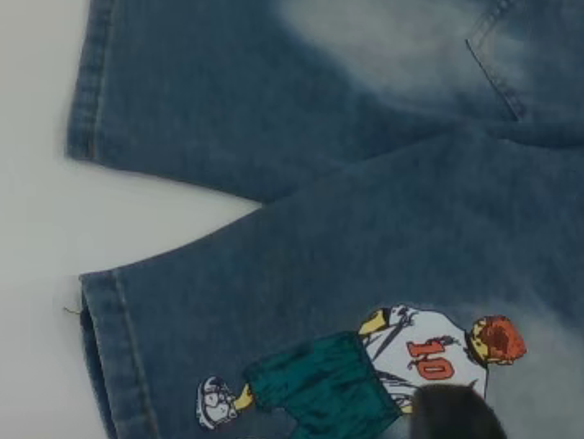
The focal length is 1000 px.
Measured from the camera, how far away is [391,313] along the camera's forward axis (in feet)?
1.67

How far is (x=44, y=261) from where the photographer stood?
50.7cm

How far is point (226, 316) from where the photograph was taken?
499 mm

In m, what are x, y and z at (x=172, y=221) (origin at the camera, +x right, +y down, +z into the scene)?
(-0.064, 0.001, 0.535)

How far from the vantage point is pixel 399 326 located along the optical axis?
50.4 cm

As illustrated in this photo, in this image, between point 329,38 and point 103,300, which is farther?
point 329,38

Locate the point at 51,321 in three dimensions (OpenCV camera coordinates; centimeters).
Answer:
(-11.8, 5.1, 48.7)

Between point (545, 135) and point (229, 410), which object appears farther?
point (545, 135)

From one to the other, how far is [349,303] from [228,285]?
62 millimetres

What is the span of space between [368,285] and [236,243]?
7.3 cm

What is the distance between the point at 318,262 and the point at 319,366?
2.36 inches

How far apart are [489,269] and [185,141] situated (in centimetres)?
18.0

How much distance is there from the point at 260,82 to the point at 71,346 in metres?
0.21

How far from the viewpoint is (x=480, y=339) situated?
51.3 cm

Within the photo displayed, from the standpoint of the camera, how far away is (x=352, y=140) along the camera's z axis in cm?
58.7

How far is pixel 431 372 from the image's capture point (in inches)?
19.41

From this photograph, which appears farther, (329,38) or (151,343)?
(329,38)

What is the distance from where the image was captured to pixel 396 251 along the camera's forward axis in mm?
533

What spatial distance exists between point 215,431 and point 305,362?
0.190ft

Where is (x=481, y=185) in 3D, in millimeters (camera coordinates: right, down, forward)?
(105, -19, 570)

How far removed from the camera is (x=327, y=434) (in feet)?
1.54
